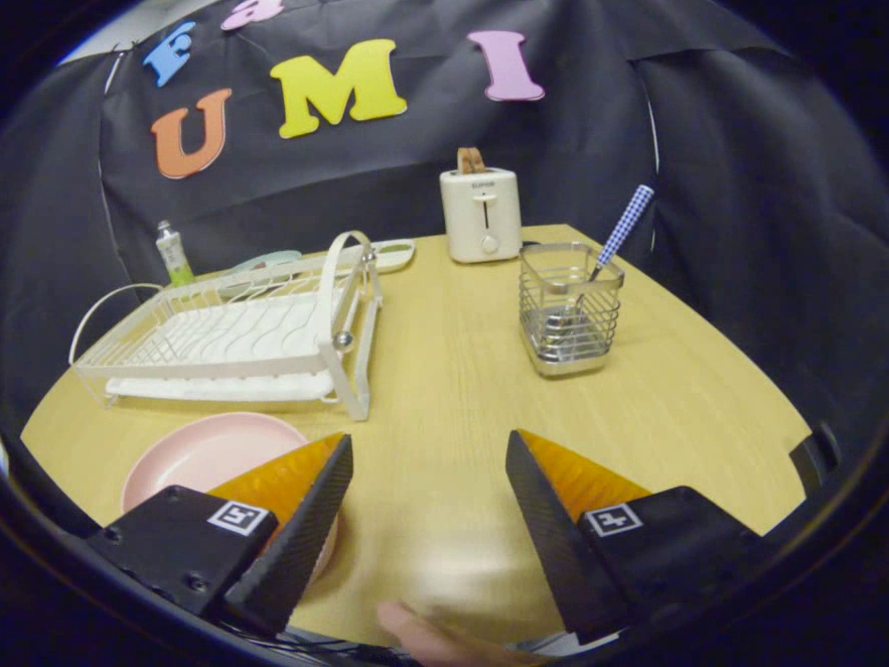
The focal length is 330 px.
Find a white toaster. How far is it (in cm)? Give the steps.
Location: (480, 214)
Opposite edges: (444, 218), (519, 211)
Apparent span = √((519 - 444)² + (218 - 211)²) = 75 px
Actual span ≈ 11.9 cm
Distance = focal length × actual span / apparent span = 330 × 11.9 / 75 = 52.4 cm
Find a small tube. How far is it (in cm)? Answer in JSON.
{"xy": [173, 254], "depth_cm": 50.9}
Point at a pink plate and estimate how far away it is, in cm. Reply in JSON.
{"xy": [204, 457], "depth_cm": 19.6}
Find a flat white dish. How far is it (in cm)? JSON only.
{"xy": [392, 255], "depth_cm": 59.7}
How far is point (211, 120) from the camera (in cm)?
58.5
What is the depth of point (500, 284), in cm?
45.4
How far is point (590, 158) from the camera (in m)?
0.726
